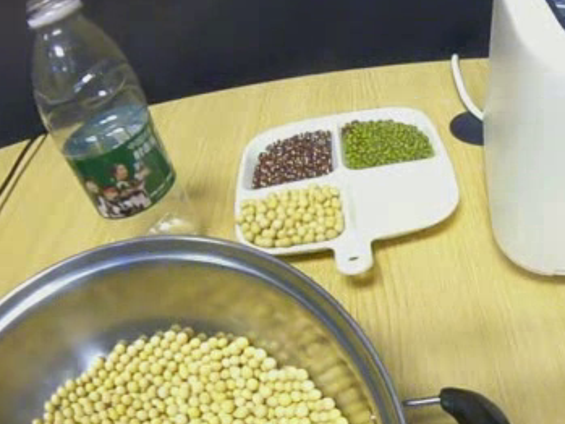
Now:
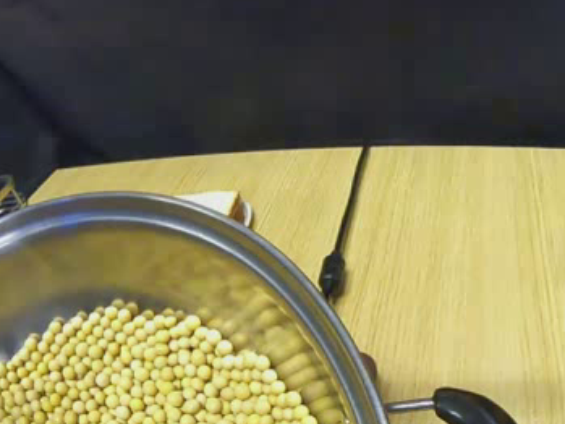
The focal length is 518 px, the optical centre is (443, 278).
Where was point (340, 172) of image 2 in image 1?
[9, 164]
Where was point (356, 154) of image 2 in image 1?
[25, 145]
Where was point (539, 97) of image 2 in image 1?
[190, 50]
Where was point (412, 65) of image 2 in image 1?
hidden
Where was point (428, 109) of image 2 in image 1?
hidden
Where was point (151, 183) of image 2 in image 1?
out of view
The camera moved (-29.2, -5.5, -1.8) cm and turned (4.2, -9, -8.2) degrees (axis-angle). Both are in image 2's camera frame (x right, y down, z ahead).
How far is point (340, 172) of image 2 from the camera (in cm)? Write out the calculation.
Match in image 1: (9, 164)
Lens distortion: too large to triangulate
Depth by eye ≈ 54.0 cm
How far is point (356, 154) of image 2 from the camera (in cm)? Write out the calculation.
Match in image 1: (25, 145)
Lens distortion: too large to triangulate
Depth by eye ≈ 57.0 cm
